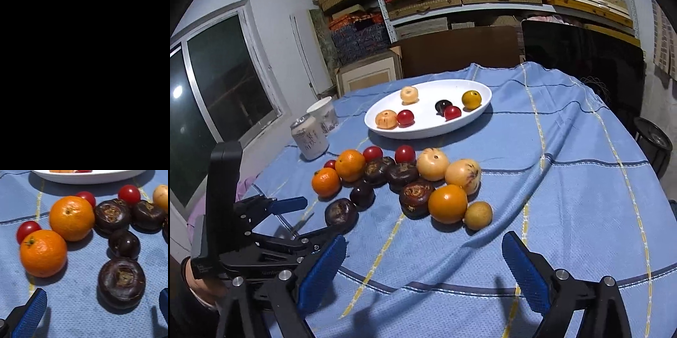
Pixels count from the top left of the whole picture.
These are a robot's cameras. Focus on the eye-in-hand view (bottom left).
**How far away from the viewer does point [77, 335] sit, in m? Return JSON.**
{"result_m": 0.123}

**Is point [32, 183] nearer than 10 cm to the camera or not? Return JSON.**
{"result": false}

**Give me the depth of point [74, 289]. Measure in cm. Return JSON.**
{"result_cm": 14.8}

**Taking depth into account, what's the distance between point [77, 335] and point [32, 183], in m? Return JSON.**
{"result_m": 0.259}

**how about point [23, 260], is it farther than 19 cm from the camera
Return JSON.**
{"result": false}

